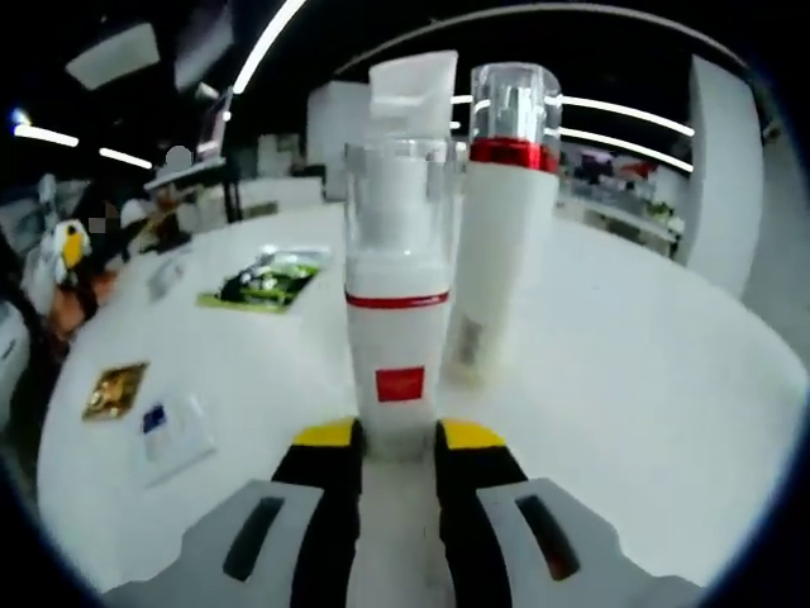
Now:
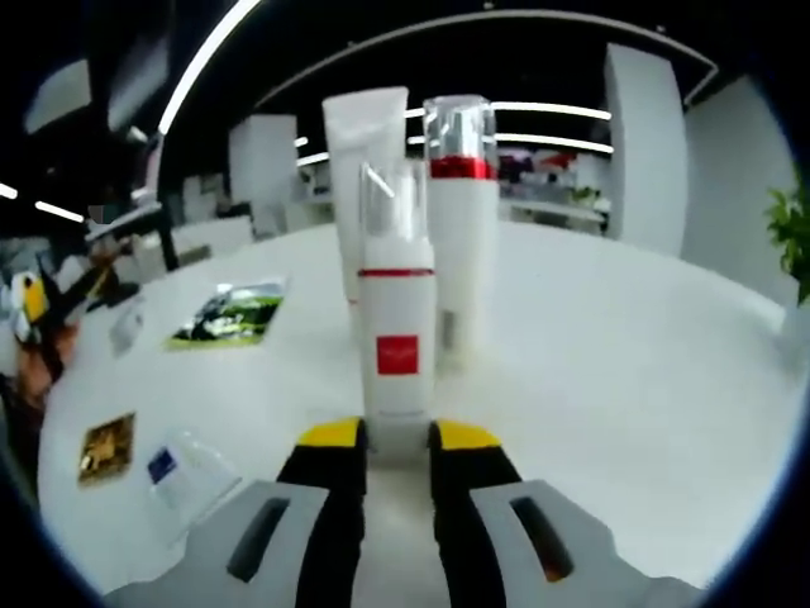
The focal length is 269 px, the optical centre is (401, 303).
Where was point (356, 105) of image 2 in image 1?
[402, 72]
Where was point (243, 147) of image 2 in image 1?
[321, 111]
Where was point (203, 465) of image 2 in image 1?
[193, 425]
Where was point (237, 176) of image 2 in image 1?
[313, 138]
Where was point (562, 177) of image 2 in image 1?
[640, 188]
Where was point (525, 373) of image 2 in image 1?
[551, 408]
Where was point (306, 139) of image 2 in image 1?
hidden
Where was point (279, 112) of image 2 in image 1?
[359, 80]
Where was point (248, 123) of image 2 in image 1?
[328, 89]
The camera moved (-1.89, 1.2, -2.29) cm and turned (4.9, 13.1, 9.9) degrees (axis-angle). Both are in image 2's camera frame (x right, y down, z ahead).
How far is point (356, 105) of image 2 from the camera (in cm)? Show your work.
Match in image 1: (402, 72)
Lens distortion: too large to triangulate
Depth: about 14.6 cm
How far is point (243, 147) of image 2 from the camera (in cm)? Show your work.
Match in image 1: (321, 111)
Lens distortion: too large to triangulate
Depth: about 337.4 cm
